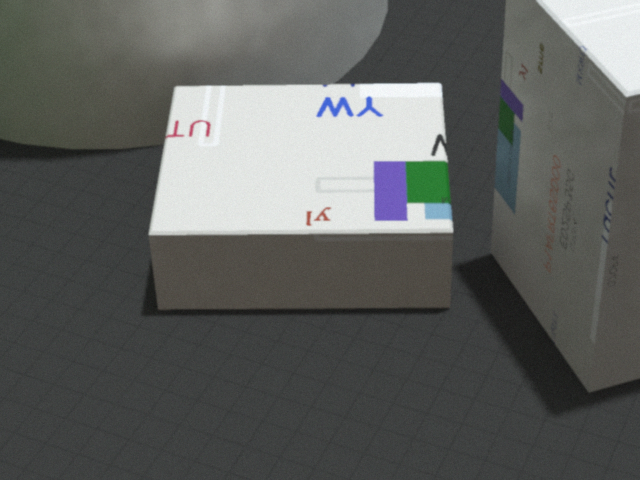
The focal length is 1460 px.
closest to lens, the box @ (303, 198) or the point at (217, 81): The box @ (303, 198)
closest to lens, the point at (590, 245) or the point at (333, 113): The point at (590, 245)
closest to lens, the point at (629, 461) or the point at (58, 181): The point at (629, 461)
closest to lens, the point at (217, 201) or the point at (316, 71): The point at (217, 201)
